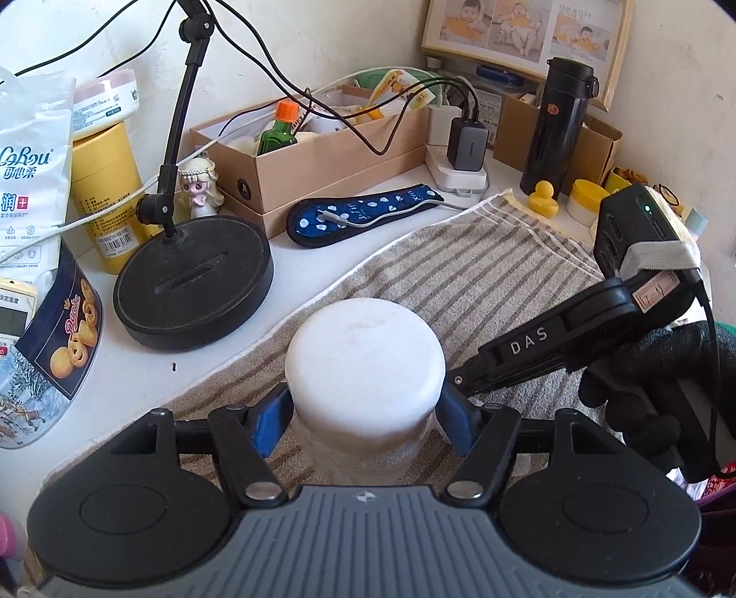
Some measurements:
From the lens, the striped towel at (497, 272) is about 32.2 cm away.
Of the cardboard box at (322, 157) and the spot at pixel (163, 270), the camera is farther from the cardboard box at (322, 157).
The spot at pixel (179, 204) lies at a distance from the yellow canister at (108, 184) of about 9.3 cm.
